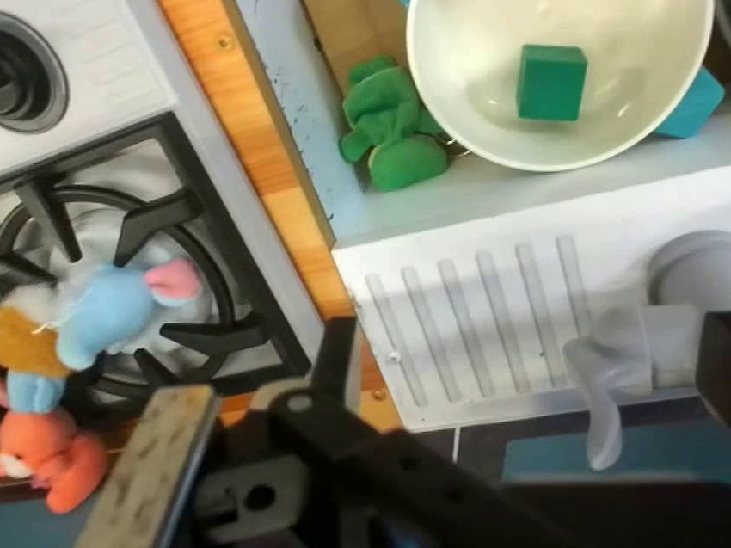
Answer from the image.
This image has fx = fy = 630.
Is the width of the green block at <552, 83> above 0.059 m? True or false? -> false
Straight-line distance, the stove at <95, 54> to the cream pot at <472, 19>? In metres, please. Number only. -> 0.169
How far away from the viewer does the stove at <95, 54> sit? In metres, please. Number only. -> 0.250
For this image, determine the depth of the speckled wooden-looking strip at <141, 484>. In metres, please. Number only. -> 0.091
